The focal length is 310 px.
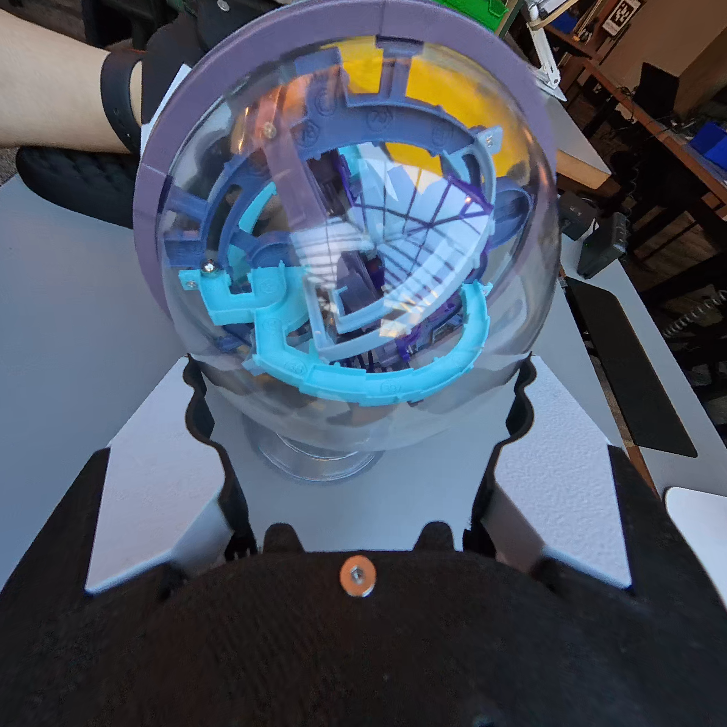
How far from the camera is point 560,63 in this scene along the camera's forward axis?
3.374 m

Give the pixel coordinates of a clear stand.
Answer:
(314, 460)

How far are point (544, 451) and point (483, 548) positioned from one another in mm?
173

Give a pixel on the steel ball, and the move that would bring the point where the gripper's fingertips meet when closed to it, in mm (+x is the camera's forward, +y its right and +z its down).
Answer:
(208, 268), offset (-60, -46, -16)

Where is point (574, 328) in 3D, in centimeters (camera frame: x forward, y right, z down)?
(39.1, 27.1, -4.5)

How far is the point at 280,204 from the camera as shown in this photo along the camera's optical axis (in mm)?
88

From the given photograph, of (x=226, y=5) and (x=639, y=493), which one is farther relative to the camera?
(x=226, y=5)

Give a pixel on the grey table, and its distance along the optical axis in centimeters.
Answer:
(70, 314), 20.2 centimeters

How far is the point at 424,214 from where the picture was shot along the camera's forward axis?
85mm

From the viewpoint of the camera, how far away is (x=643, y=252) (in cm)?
275.2

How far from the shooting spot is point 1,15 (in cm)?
20.7

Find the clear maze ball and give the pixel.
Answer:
[346, 236]

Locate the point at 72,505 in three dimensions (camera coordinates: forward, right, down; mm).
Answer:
(65, -62, 30)

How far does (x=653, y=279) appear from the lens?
255.0 cm

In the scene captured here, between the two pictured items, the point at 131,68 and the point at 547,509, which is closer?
the point at 547,509

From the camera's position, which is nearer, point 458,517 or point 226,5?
point 226,5

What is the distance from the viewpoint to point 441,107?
8.3 cm

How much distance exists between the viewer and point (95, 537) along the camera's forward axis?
0.059 metres

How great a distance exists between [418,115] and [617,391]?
1.322 feet

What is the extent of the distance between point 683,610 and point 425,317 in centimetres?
7.3

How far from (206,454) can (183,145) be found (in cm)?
8.6
